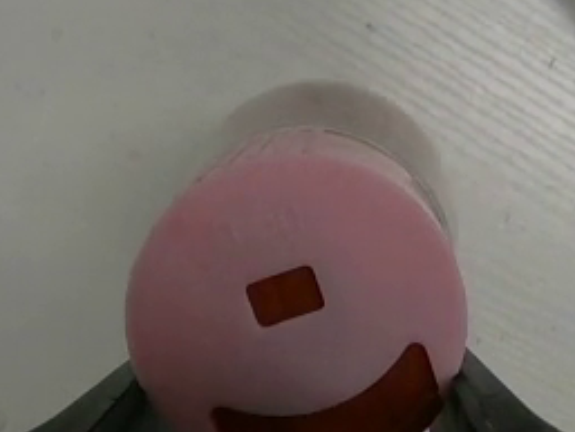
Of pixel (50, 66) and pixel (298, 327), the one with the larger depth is pixel (50, 66).
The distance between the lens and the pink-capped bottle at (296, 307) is 11.7 cm.
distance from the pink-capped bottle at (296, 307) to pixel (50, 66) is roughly 19.0 cm
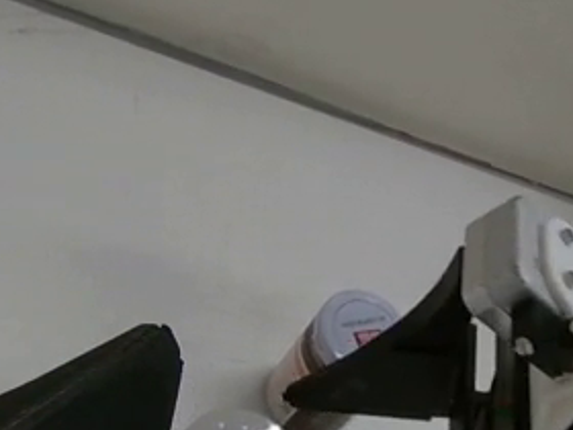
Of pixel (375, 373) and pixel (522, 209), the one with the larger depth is pixel (375, 373).
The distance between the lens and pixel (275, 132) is 69.0 cm.
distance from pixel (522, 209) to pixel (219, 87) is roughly 48.1 cm
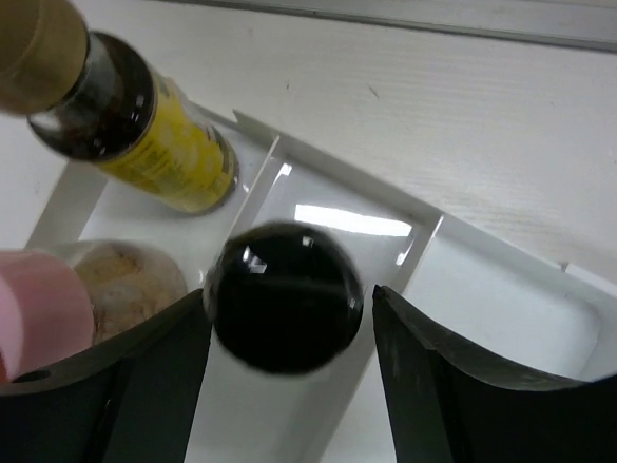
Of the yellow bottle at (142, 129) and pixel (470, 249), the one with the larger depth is pixel (470, 249).
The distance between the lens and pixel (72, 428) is 6.1 cm.
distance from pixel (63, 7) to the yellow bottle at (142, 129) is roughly 3.6 cm
